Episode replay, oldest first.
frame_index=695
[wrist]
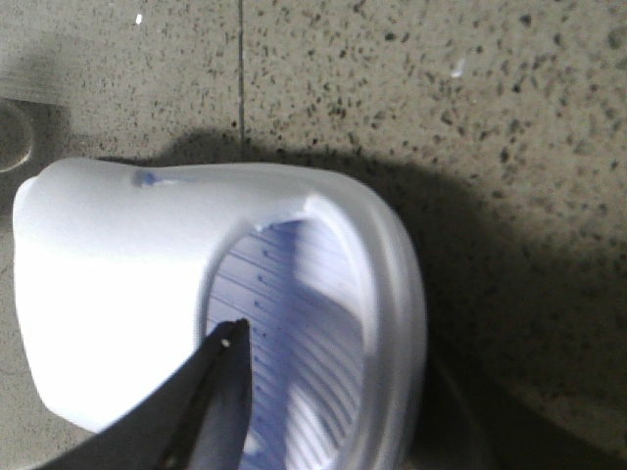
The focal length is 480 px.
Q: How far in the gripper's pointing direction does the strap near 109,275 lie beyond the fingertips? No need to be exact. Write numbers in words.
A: three centimetres
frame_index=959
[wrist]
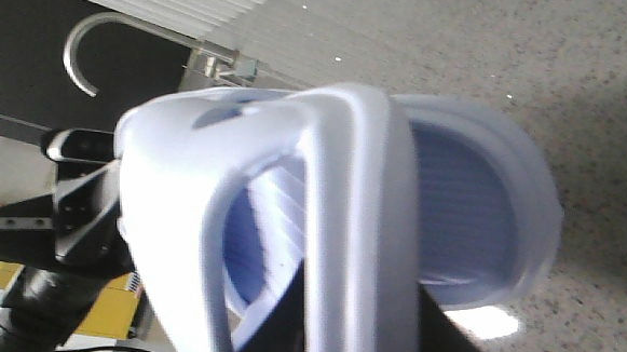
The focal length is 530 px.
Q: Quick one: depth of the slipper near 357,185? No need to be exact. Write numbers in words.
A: eight centimetres
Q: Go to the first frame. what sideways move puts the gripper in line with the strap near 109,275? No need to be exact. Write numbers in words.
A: left: six centimetres
